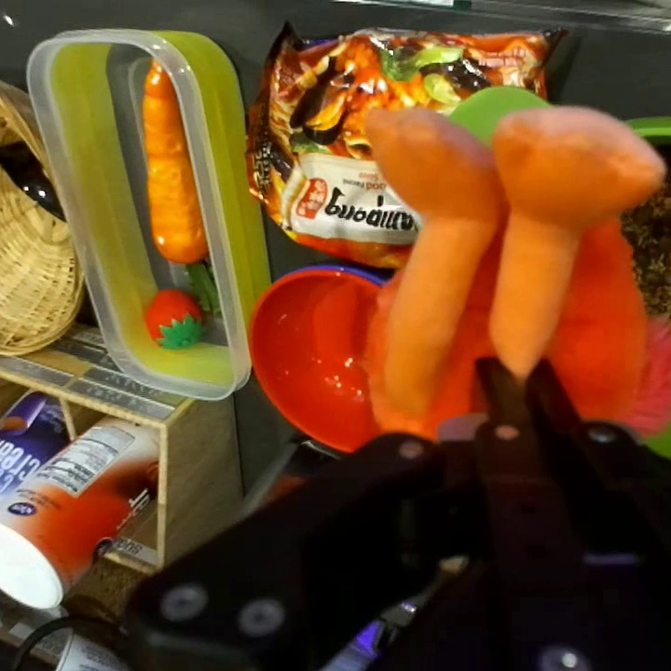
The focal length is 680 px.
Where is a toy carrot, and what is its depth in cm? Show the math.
Position in the image: (176, 220)
Edges: (147, 76), (184, 264)
Apparent size = √((184 - 147)² + (264 - 76)²) = 192 px
Actual size ≈ 11.9 cm
Distance = focal length · actual size / apparent size = 680 · 11.9 / 192 = 42.1 cm
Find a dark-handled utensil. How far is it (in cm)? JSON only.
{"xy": [15, 159], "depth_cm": 49.4}
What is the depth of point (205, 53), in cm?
38.7
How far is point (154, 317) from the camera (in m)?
0.496
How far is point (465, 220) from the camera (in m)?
0.151
